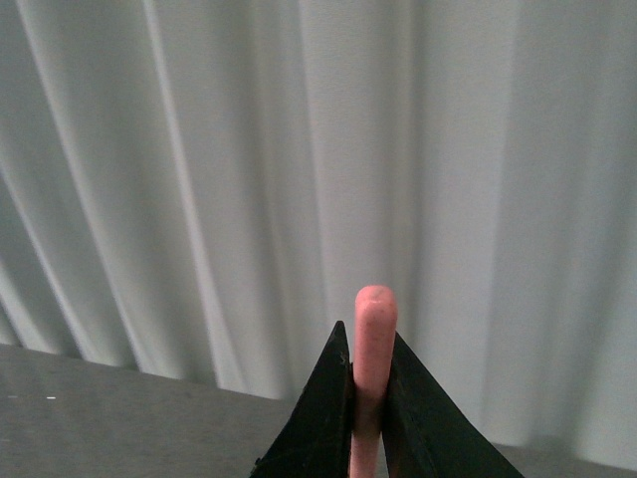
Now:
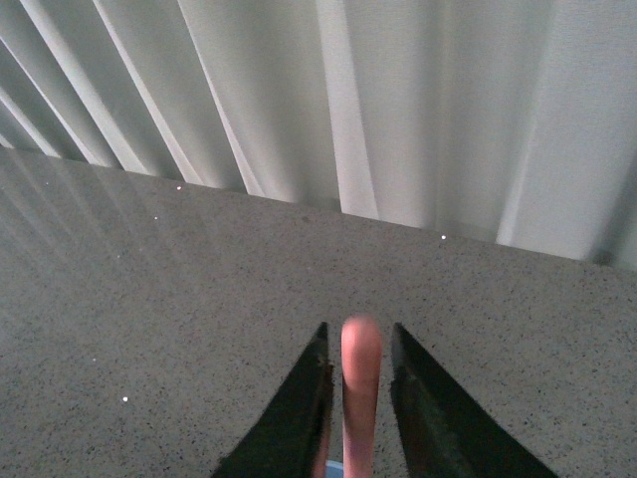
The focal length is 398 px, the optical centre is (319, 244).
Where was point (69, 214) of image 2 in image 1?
out of view
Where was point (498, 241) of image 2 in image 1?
hidden
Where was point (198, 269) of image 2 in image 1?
[81, 444]
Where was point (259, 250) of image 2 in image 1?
[141, 423]
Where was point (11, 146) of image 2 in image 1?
out of view
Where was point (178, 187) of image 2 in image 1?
[75, 361]
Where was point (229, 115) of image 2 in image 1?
[128, 311]
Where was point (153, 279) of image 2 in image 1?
[34, 457]
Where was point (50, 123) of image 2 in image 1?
out of view
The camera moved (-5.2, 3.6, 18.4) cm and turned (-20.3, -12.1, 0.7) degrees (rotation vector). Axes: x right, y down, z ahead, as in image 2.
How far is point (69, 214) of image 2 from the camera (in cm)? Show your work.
Match in image 1: out of view, so can't triangulate
Estimated depth ≈ 67.1 cm
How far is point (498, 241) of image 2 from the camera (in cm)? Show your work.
Match in image 1: hidden, so can't triangulate
Estimated depth ≈ 45.1 cm
